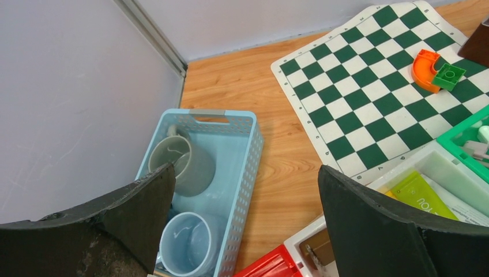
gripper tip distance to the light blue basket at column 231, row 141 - 37 cm.
